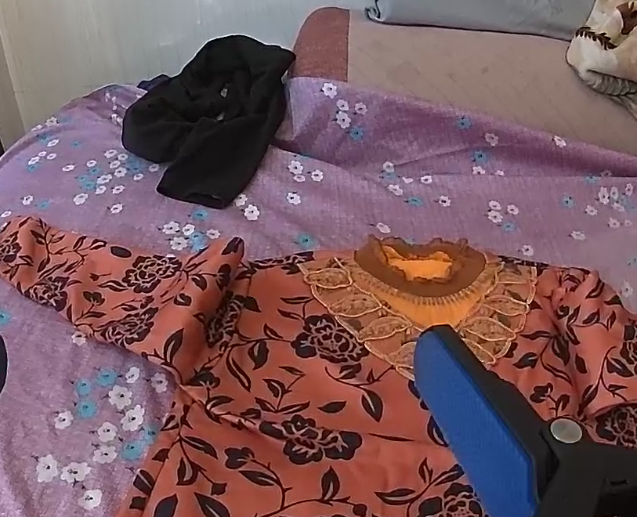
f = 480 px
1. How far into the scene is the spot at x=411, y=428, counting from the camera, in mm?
394 mm
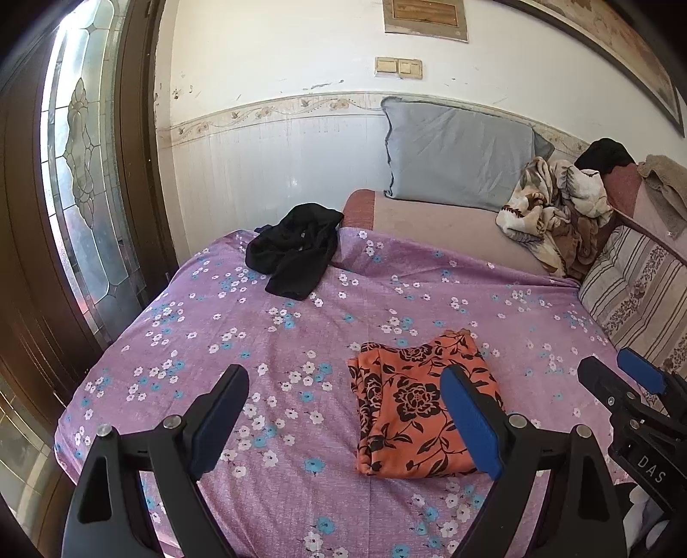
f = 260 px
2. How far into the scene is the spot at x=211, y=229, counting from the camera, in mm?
1111 mm
